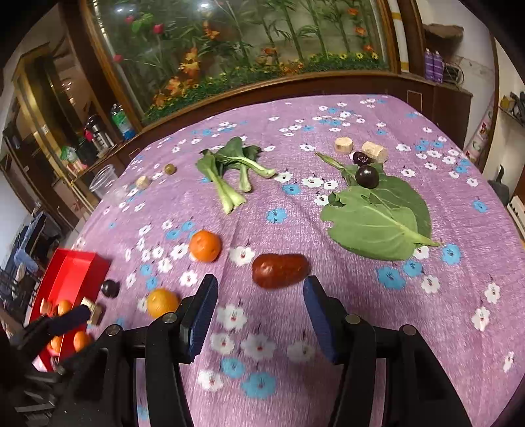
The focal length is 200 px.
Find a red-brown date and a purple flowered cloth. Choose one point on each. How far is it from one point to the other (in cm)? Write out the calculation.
Red-brown date: at (280, 270), depth ≈ 15.5 cm
Purple flowered cloth: at (361, 296), depth ≈ 14.1 cm
Gap in the image plane ≈ 7.0 cm
Depth gap = 15.5 − 14.1 = 1.4 cm
Total distance = √(gap in the image plane² + depth gap²) = √(7.0² + 1.4²) = 7.1 cm
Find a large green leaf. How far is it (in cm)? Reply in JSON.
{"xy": [377, 220], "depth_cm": 16.8}
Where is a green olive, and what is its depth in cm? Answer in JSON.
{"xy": [170, 168], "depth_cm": 37.8}
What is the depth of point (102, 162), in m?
1.171
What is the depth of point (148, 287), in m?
0.207
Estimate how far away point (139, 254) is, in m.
0.250
